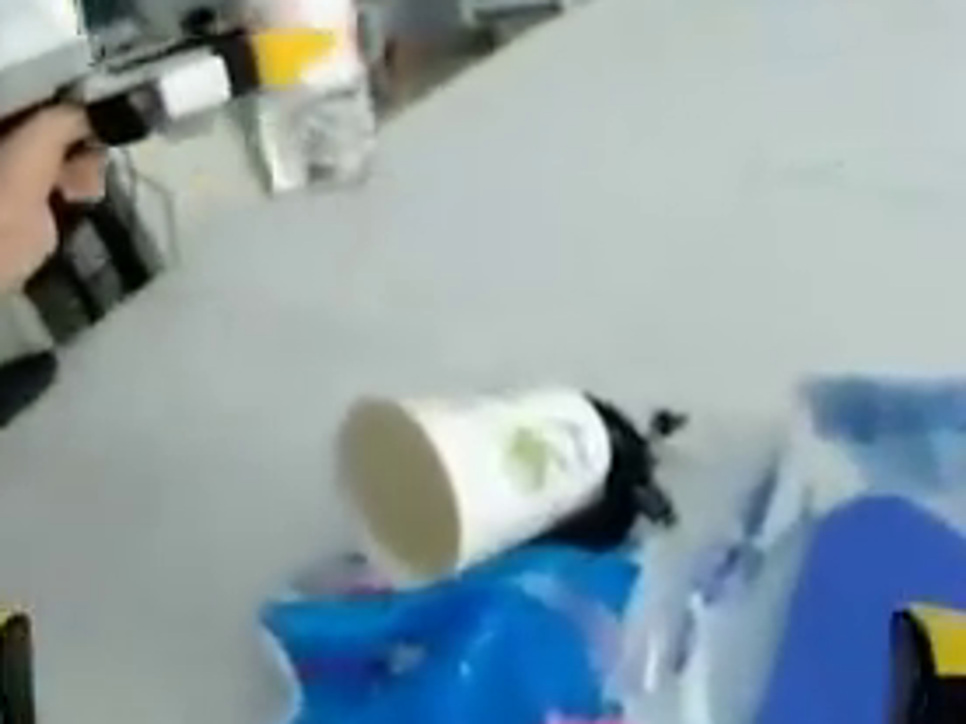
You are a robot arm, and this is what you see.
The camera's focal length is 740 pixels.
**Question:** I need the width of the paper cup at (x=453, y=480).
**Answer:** 52mm

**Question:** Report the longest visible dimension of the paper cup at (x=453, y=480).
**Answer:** 93mm

